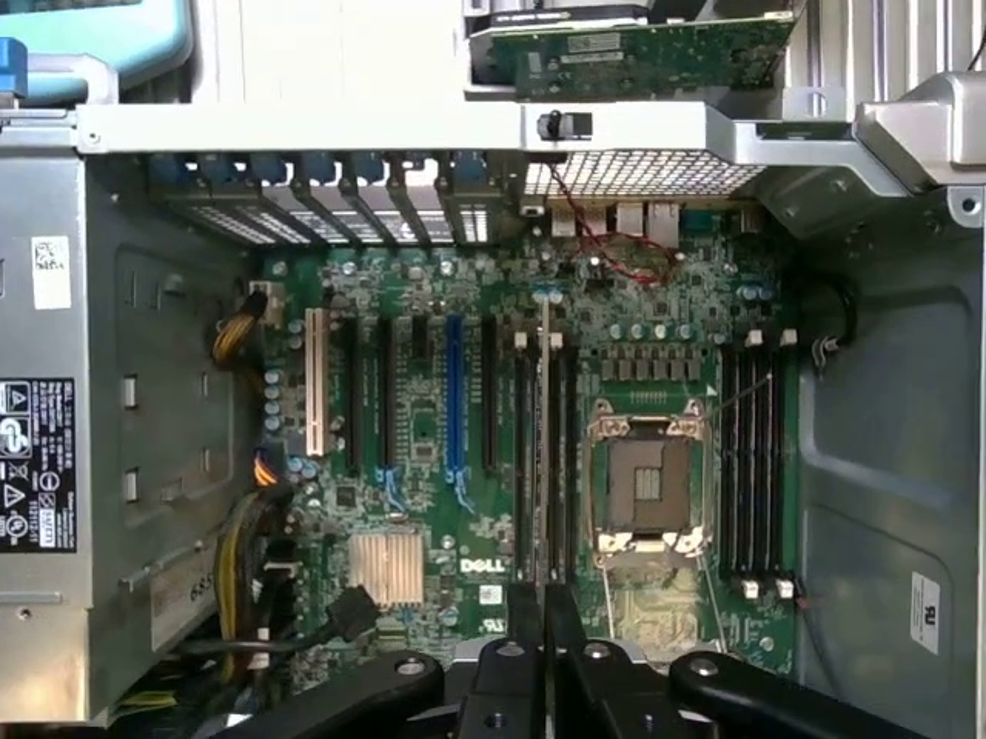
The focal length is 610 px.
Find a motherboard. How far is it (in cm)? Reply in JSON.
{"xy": [512, 411], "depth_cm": 36.6}
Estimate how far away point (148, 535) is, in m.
0.26
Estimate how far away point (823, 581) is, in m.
0.34
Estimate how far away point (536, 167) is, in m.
0.28
